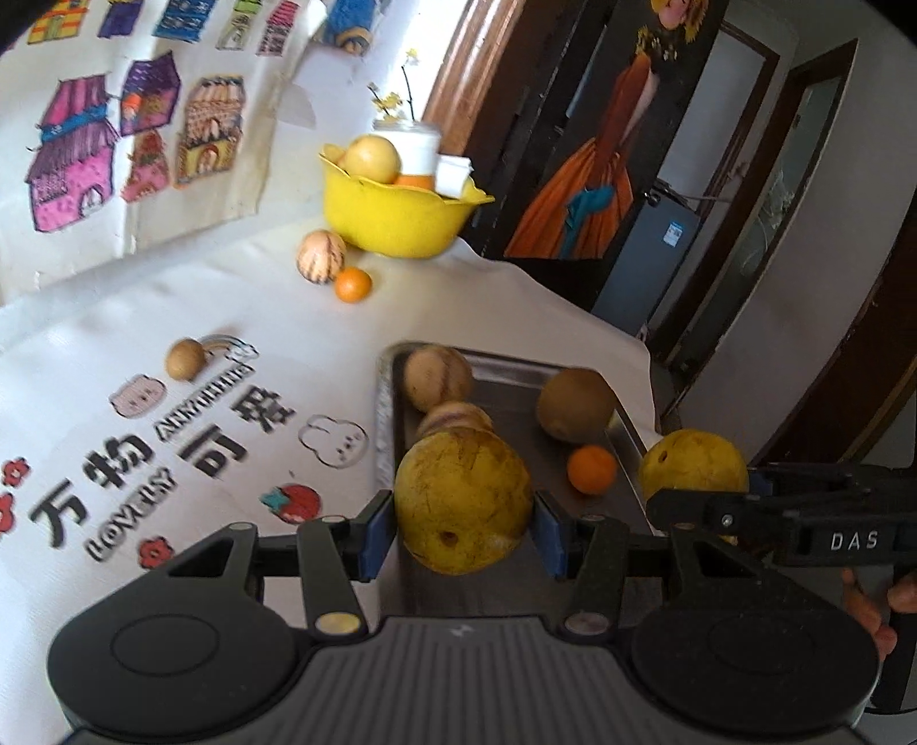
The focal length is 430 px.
After a left-right flip of the image, is the kiwi at (577, 404) to the right or left of the small brown ball-shaped fruit at (437, 373)?
left
If the camera image were flipped horizontally, on which side of the small brown ball-shaped fruit at (437, 373) would the kiwi at (577, 404) appear, right or left?
left
